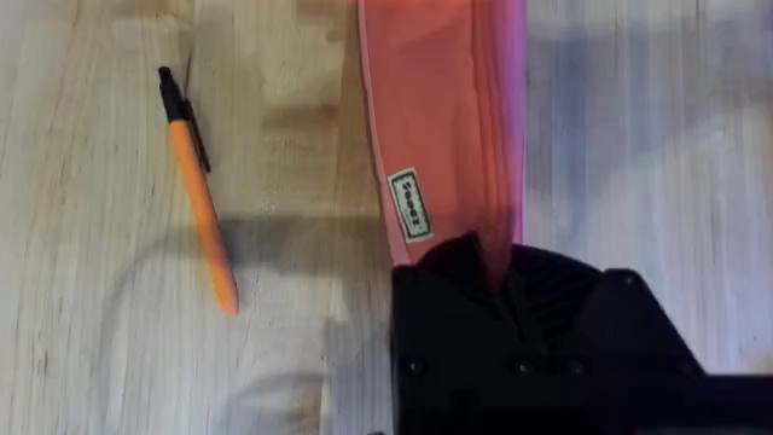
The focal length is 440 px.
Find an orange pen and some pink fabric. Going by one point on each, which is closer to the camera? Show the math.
Orange pen: at (189, 150), depth ≈ 24.7 cm
Pink fabric: at (443, 47), depth ≈ 19.5 cm
Comparison: 19.5 < 24.7
Closer: pink fabric
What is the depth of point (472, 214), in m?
0.188
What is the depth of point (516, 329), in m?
0.137
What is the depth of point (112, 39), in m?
0.257
